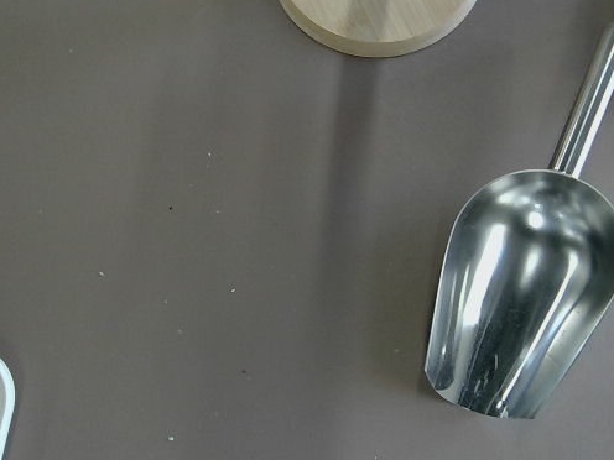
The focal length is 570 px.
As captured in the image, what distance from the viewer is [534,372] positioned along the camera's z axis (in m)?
0.324

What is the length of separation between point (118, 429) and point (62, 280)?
3.98 inches

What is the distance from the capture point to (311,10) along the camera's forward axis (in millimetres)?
381

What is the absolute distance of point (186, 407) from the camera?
14.10 inches

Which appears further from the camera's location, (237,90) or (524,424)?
(237,90)

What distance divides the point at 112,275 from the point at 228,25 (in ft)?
0.612

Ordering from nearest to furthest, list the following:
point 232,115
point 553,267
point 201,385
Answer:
point 553,267, point 201,385, point 232,115

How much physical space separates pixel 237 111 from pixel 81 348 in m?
0.182

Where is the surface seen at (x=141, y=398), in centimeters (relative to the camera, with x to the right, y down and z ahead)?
(-10.2, 10.4, 36.1)

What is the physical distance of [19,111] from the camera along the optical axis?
15.75 inches

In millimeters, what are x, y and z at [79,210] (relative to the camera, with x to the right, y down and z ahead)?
(-149, -13, 385)

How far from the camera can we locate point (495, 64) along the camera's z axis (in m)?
0.378

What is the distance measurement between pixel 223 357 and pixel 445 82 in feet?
0.758

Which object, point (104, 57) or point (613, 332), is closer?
point (613, 332)

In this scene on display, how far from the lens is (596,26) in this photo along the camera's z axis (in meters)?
0.377

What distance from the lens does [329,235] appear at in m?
0.368

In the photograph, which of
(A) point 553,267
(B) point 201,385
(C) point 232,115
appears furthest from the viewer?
(C) point 232,115

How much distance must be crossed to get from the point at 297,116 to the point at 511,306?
182mm

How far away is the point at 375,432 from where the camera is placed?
1.137ft

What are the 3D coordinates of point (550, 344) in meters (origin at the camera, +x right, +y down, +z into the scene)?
(0.140, 0.066, 0.324)

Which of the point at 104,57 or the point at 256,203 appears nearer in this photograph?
the point at 256,203

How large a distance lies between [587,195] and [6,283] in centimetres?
36.1

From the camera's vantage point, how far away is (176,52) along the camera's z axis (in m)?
0.398
